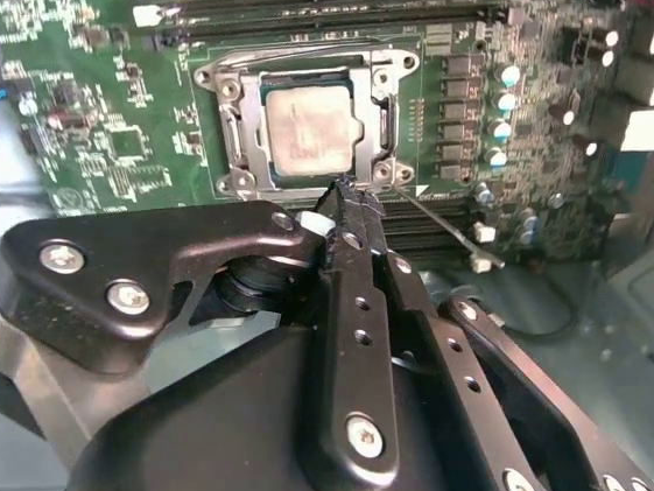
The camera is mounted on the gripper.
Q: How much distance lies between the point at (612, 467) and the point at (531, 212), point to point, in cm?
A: 18.8 cm.
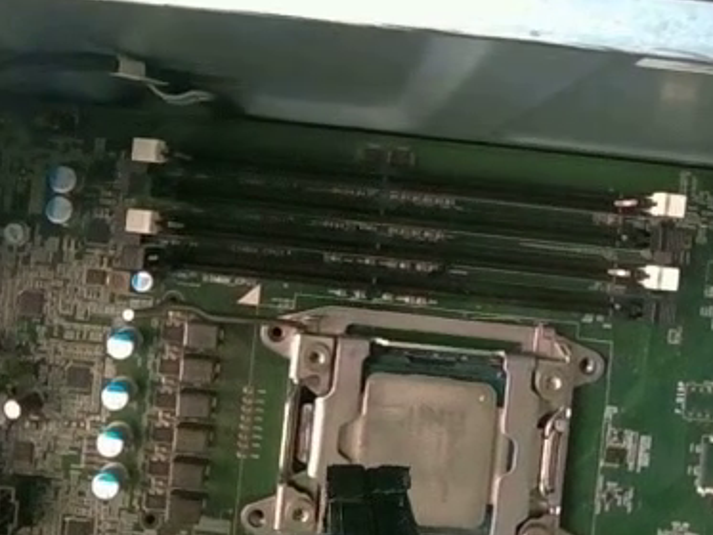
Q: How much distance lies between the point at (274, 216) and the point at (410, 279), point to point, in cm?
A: 4.5 cm.
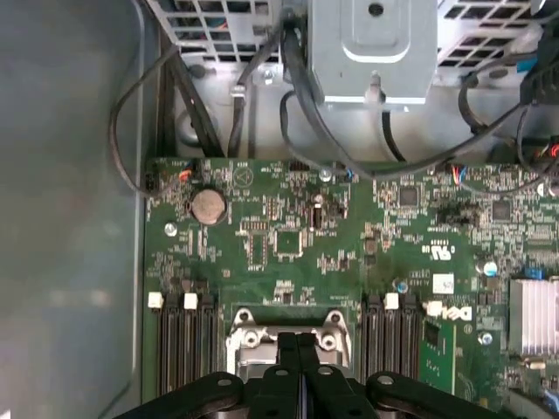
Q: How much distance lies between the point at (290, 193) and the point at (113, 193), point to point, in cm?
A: 9.9 cm.
